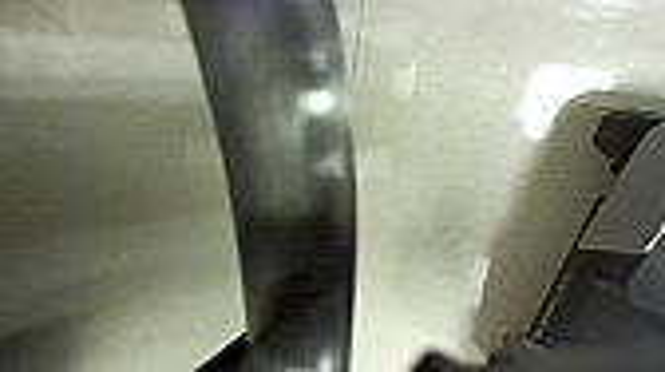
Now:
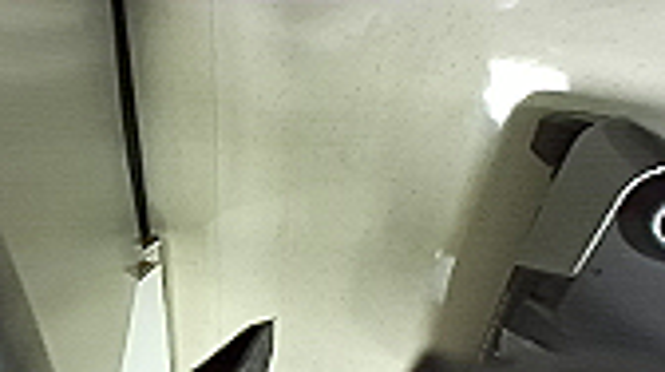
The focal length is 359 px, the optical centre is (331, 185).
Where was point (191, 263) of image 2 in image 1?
hidden
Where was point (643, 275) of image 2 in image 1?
out of view
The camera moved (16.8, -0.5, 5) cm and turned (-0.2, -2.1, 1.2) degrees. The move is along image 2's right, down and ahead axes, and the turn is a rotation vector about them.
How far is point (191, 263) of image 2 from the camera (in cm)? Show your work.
Same point in image 1: hidden, so can't triangulate
Depth by eye: about 89.7 cm
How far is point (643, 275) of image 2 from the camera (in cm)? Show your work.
Same point in image 1: out of view, so can't triangulate
Depth by eye: about 37.3 cm
